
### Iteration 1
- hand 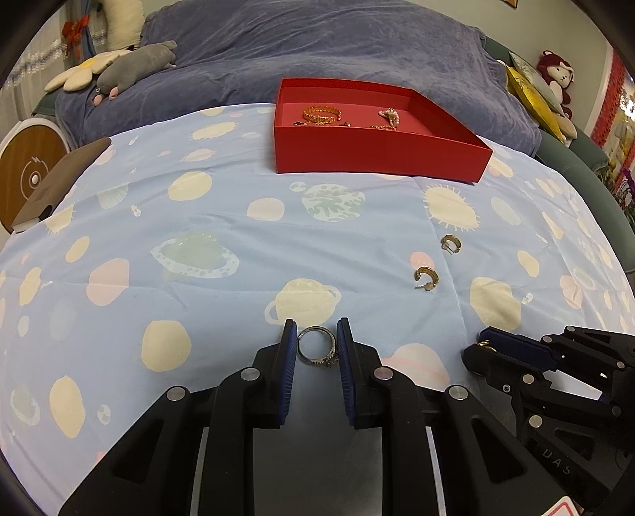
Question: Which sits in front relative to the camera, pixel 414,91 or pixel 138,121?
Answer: pixel 414,91


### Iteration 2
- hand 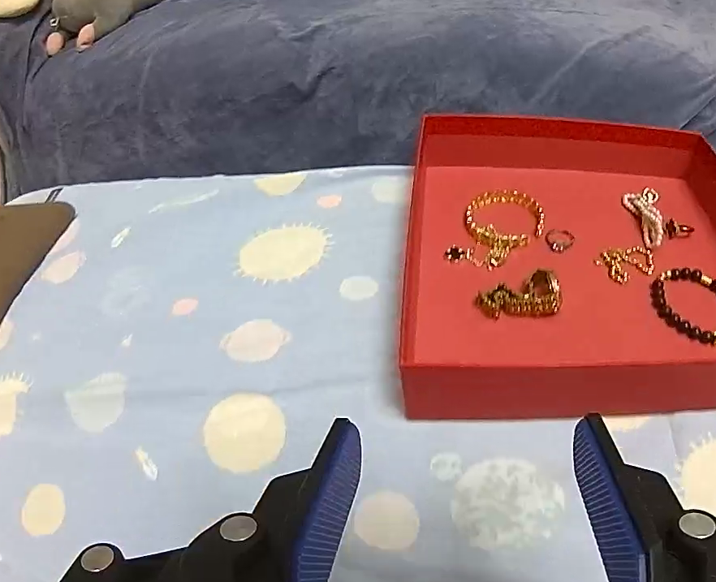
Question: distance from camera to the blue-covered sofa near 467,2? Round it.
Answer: roughly 76 cm

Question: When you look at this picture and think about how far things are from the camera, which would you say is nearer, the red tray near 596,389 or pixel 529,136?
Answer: the red tray near 596,389

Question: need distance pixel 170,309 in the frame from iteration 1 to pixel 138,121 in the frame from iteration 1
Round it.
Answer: roughly 91 cm

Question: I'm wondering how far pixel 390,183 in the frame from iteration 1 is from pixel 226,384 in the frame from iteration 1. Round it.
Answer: roughly 22 cm


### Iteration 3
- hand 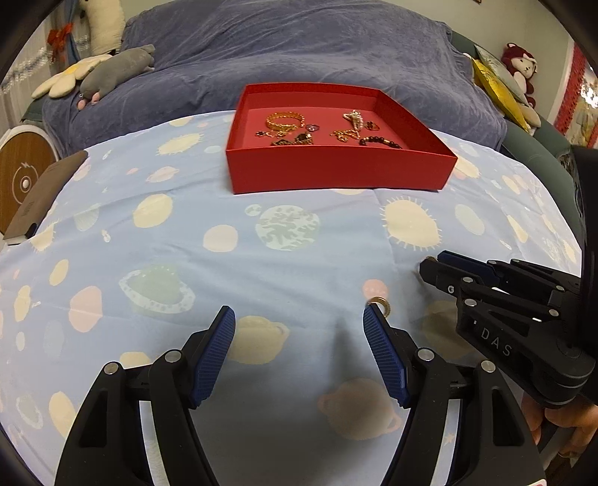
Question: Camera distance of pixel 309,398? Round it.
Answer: roughly 12 cm

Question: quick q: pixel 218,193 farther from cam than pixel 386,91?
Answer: no

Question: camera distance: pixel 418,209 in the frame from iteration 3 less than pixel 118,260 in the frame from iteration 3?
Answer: no

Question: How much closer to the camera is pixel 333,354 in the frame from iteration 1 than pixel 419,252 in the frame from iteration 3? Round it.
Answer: 6 cm

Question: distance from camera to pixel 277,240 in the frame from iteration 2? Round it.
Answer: roughly 36 cm

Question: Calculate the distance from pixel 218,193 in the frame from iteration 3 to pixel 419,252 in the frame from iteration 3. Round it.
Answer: roughly 19 cm

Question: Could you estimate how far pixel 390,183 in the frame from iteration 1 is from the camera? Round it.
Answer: roughly 22 cm

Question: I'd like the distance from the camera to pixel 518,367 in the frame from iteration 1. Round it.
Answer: roughly 9 cm

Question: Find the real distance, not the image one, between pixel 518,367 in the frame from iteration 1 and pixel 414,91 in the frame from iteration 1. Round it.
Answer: roughly 45 cm

